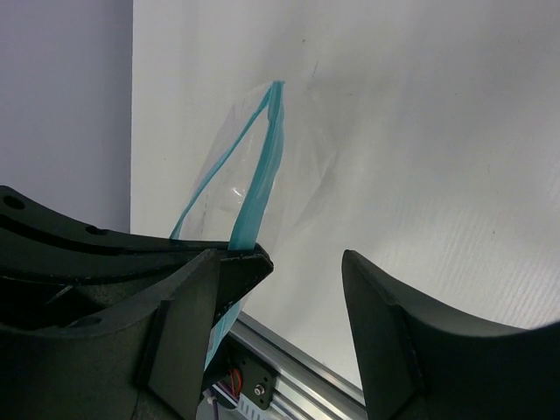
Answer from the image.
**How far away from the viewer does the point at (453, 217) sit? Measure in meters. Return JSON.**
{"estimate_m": 0.284}

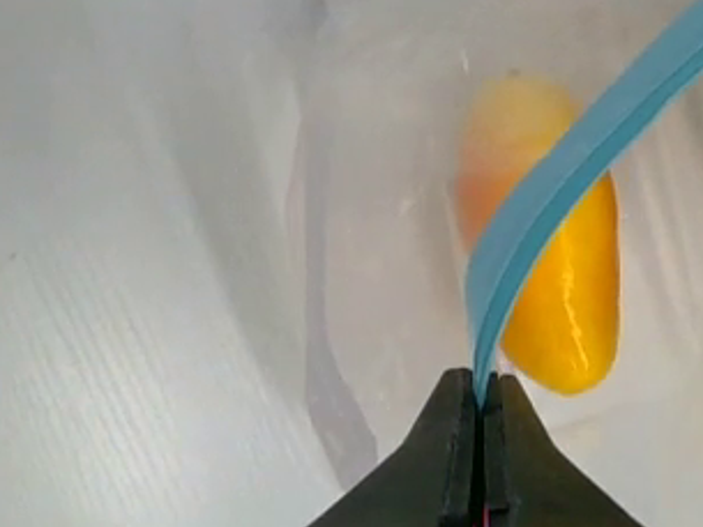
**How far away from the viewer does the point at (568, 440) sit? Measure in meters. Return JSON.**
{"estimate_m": 0.399}

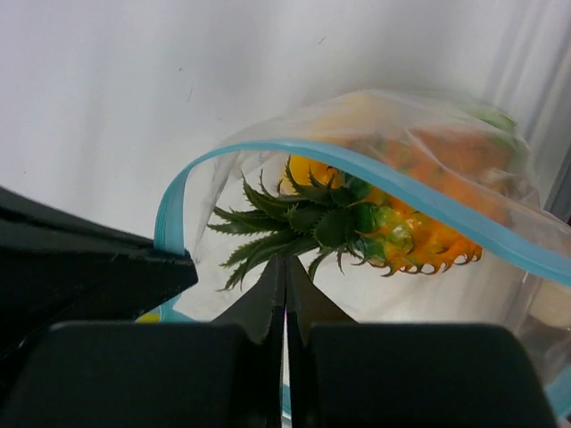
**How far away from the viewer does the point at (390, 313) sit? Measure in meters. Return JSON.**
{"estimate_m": 0.341}

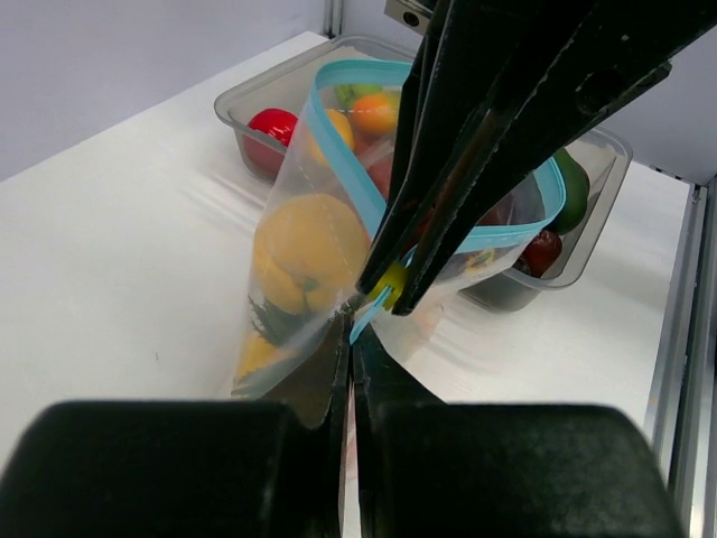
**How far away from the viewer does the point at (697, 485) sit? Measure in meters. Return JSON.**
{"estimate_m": 0.360}

